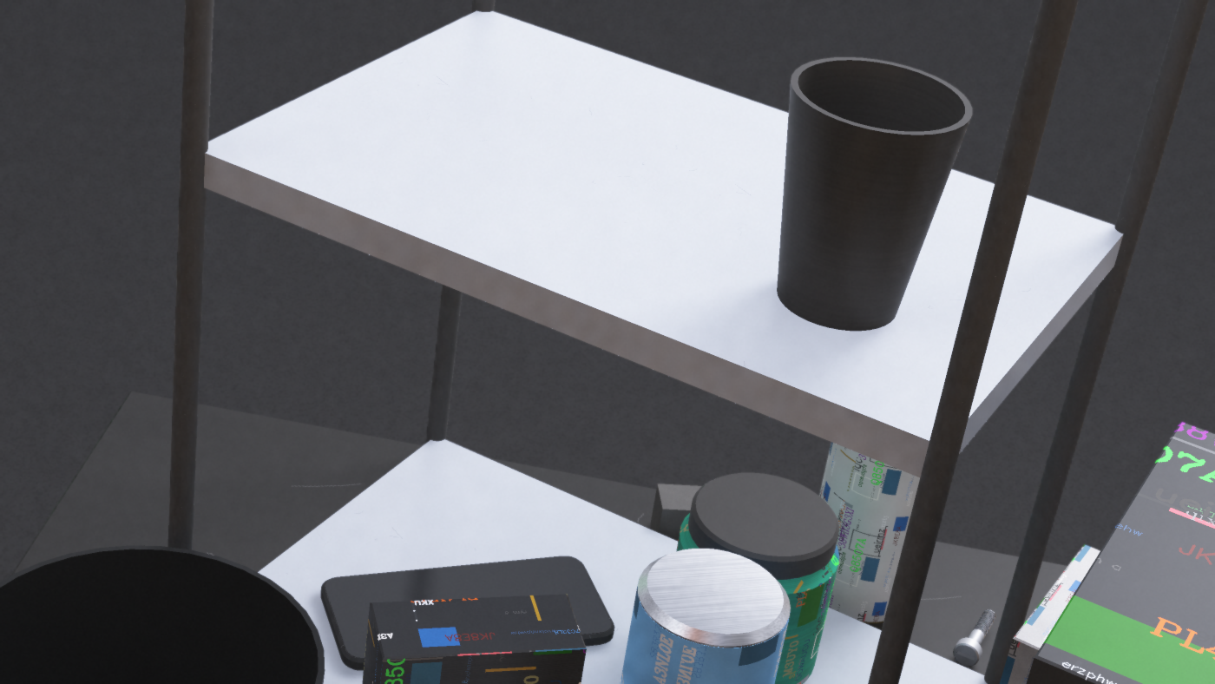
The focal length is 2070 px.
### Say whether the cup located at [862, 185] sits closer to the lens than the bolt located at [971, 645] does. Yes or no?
Yes.

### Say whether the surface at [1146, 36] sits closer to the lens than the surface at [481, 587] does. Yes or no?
No.

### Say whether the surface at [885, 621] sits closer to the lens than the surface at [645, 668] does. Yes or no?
Yes.

